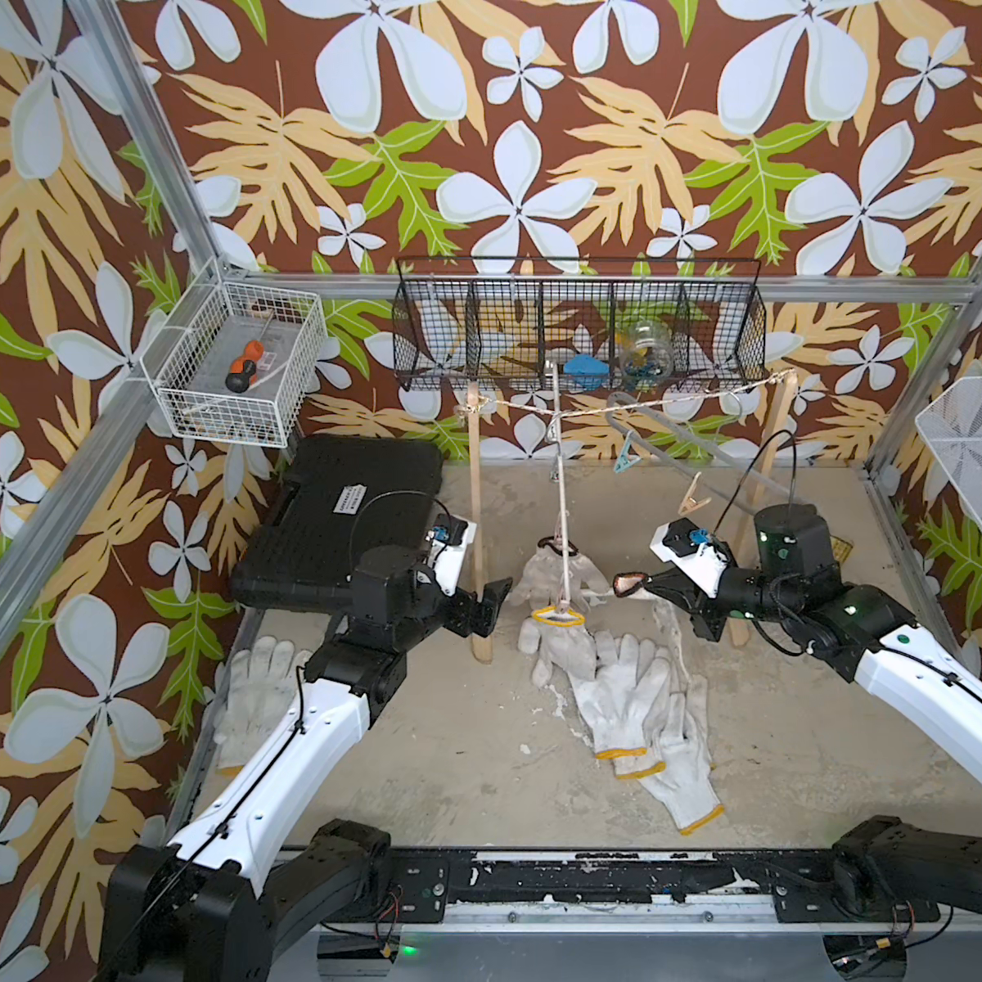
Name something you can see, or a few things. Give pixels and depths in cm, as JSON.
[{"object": "black wire basket", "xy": [517, 322], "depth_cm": 100.7}, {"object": "white wire basket", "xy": [237, 360], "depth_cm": 81.7}, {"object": "clear glass jar", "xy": [649, 359], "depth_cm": 99.5}, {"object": "blue object in basket", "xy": [583, 370], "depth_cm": 95.9}, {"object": "black plastic tool case", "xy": [318, 535], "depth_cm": 103.4}, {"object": "orange black screwdriver", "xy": [244, 371], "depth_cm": 81.1}]
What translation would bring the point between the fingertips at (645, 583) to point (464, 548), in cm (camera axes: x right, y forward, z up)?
-21.9, -4.0, 4.6
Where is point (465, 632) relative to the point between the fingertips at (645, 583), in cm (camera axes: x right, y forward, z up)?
-22.2, -1.8, -5.8
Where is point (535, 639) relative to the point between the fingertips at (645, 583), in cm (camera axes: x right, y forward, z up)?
-14.3, 15.7, -10.0
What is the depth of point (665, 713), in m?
0.881
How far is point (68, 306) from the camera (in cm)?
66.9
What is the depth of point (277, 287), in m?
0.930
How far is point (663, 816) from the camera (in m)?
0.815
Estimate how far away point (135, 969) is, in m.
0.400
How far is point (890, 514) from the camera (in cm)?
121.5
